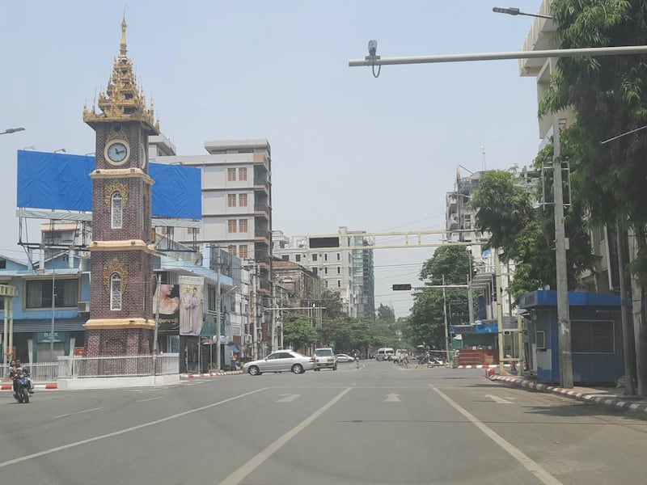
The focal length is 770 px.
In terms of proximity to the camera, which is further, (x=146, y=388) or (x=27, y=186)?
(x=27, y=186)

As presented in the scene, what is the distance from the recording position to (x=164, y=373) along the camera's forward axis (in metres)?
41.4

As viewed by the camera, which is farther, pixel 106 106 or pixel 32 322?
pixel 32 322

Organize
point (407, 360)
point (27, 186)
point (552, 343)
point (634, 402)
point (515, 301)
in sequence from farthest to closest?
point (407, 360)
point (27, 186)
point (515, 301)
point (552, 343)
point (634, 402)

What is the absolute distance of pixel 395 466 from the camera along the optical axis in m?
10.2

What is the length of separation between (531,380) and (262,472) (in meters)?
24.2

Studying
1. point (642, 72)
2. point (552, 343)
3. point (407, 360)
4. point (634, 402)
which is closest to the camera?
point (642, 72)

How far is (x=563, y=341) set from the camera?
2564 cm

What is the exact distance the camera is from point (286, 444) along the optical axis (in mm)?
12555

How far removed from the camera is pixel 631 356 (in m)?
22.9

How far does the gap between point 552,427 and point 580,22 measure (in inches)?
323

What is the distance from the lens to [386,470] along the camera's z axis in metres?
9.86

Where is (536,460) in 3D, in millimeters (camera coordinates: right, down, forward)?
(2956, 3023, 10633)

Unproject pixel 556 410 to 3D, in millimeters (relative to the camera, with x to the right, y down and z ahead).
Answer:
(5801, 4187, 19125)

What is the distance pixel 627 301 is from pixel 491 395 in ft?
17.7

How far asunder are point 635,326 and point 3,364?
36.3m

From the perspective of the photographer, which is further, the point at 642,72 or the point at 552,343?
the point at 552,343

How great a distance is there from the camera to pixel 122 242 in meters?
42.7

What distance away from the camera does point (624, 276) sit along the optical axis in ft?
74.1

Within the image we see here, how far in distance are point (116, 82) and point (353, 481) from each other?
3942 centimetres

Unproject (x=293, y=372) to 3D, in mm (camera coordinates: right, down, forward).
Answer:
(-2073, 8874, 52406)

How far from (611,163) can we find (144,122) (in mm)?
32473

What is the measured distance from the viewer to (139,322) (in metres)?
42.2
